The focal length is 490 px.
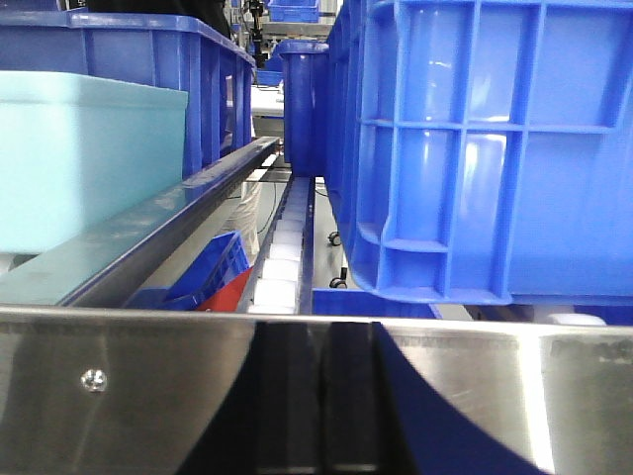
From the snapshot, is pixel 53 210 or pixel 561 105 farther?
pixel 53 210

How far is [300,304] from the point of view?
0.281m

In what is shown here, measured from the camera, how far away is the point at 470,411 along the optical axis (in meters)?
0.180

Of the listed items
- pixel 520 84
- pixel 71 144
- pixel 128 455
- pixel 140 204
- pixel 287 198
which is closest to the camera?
pixel 128 455

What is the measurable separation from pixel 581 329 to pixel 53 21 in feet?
1.614

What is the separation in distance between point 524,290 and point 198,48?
1.296 feet

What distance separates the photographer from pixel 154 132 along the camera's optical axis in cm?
40.8

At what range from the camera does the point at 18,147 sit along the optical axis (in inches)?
10.35

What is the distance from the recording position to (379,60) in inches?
9.50

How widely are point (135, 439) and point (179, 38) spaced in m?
0.402

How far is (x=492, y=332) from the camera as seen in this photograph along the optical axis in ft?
0.592

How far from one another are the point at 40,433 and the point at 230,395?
12.6 cm

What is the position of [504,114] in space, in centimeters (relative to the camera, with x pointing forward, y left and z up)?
(22.7, -8.7, 4.9)

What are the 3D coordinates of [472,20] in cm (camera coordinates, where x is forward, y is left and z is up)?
(21.0, -6.7, 8.6)

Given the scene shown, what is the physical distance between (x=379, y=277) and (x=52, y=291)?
0.153 metres

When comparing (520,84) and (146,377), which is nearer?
(146,377)

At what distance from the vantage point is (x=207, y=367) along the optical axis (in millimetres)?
179

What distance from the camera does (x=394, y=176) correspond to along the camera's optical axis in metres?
0.235

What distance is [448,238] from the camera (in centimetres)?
24.3

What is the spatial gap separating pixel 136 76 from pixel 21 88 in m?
0.243

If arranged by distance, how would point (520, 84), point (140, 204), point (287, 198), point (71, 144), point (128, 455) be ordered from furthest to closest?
point (287, 198), point (140, 204), point (71, 144), point (520, 84), point (128, 455)

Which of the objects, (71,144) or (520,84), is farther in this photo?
(71,144)

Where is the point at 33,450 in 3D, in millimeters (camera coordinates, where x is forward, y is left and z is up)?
(170, 98, -80)
